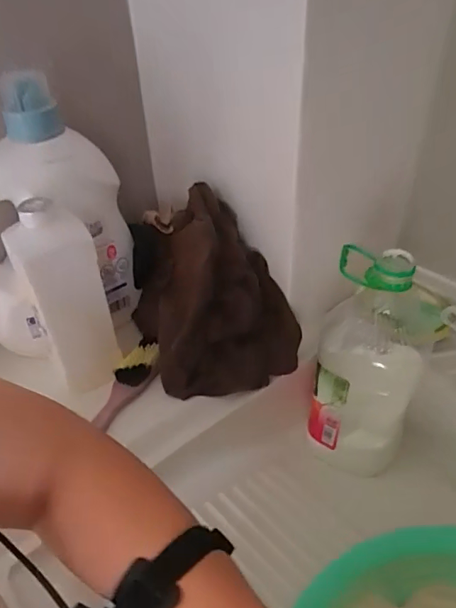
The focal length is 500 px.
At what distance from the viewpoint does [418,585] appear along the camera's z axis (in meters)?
0.450

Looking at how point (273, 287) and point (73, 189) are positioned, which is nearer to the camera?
point (73, 189)

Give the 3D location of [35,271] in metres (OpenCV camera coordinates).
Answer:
(-0.202, -0.032, 0.520)

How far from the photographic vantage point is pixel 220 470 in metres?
0.582

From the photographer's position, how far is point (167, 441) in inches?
22.59

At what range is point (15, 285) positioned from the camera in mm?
600

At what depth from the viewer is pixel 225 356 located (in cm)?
59.2

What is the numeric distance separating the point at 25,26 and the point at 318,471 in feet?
2.114

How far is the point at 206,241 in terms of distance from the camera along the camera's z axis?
58.1 cm

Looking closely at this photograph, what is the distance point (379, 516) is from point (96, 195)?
49.9cm

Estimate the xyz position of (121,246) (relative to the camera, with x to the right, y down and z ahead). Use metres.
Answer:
(-0.136, -0.071, 0.635)

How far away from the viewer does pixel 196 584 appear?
0.943 ft

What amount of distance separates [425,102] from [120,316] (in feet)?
1.578

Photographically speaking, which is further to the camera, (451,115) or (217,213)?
(451,115)

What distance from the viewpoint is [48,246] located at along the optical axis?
1.667 ft

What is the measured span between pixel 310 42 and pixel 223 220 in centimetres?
20.4

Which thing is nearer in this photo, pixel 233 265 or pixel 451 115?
pixel 233 265

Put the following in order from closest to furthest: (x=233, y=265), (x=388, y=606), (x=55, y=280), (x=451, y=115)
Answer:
(x=388, y=606)
(x=55, y=280)
(x=233, y=265)
(x=451, y=115)

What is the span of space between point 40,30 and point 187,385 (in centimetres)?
44.4

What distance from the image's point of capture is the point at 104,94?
0.669 m

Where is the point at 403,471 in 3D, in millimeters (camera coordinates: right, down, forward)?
(217, 208, 600)

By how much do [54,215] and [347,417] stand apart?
0.397m

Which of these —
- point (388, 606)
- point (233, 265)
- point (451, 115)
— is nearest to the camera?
point (388, 606)
